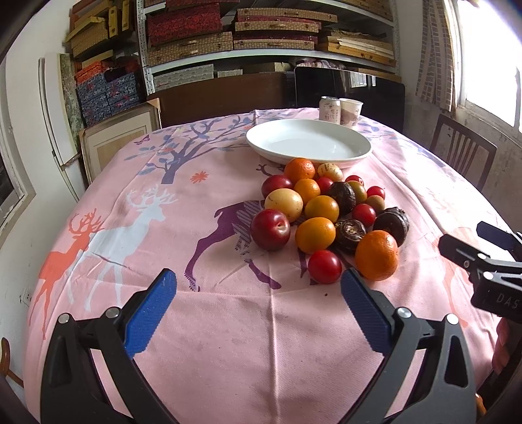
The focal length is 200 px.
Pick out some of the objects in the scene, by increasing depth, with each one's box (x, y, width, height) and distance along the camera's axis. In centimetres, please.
1. orange fruit: [355, 230, 43, 51], 14.7 cm
2. red cherry tomato: [308, 250, 34, 34], 16.3 cm
3. dark brown dried mushroom: [373, 207, 36, 39], 17.8 cm
4. orange fruit: [295, 217, 41, 37], 18.4 cm
5. dark brown dried mushroom: [334, 220, 32, 34], 19.2 cm
6. red cherry tomato: [352, 204, 24, 23], 21.0 cm
7. orange fruit: [304, 195, 35, 27], 21.1 cm
8. pale yellow round fruit: [264, 188, 39, 34], 21.5 cm
9. dark brown dried mushroom: [326, 182, 30, 34], 22.2 cm
10. orange fruit: [294, 179, 26, 26], 23.7 cm
11. red cherry tomato: [367, 186, 18, 13], 24.4 cm
12. orange fruit: [284, 158, 31, 26], 25.8 cm
13. pale yellow round fruit: [317, 163, 27, 19], 26.1 cm
14. white plate: [246, 119, 126, 49], 42.0 cm
15. paper cup: [340, 98, 23, 28], 47.3 cm

